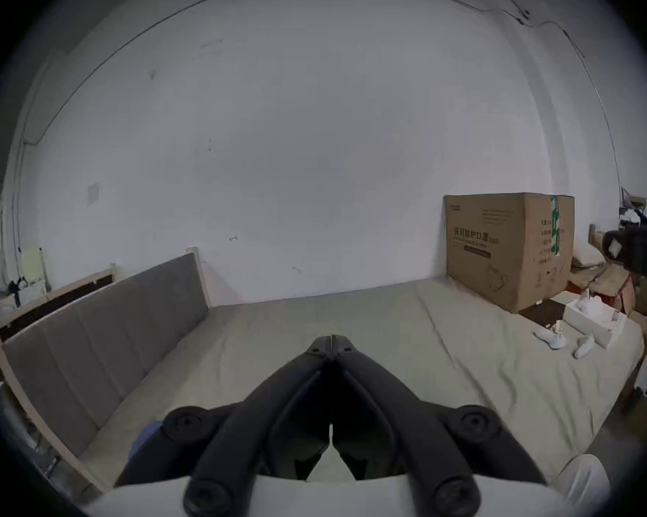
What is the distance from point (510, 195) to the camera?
578 mm

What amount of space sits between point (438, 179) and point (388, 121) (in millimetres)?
449

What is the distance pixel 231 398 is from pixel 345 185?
105.3cm

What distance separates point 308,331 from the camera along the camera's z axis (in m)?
0.815

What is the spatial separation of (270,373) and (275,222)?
762 millimetres

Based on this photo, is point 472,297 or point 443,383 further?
point 472,297

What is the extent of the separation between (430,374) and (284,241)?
3.016 feet

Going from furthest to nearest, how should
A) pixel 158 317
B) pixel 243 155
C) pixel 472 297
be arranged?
1. pixel 243 155
2. pixel 472 297
3. pixel 158 317

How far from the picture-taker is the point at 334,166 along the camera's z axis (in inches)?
40.90

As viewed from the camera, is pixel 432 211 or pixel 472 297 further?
pixel 432 211

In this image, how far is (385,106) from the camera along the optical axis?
958mm

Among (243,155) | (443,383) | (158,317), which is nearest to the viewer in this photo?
(443,383)

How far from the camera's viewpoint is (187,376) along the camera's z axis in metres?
0.557

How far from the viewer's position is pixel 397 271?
117.3cm

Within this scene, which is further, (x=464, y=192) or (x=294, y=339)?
(x=464, y=192)

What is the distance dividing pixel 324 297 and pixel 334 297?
2.49 inches

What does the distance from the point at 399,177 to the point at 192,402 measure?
1345 millimetres

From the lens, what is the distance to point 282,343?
751 mm

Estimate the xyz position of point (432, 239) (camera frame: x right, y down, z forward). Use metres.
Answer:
(0.651, -0.111, 1.142)

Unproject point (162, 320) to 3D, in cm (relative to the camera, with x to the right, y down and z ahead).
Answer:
(-70.1, 27.4, 71.3)

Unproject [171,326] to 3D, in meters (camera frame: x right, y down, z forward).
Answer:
(-0.694, 0.317, 0.763)

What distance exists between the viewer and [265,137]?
3.253 ft

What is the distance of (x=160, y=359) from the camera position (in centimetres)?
63.3
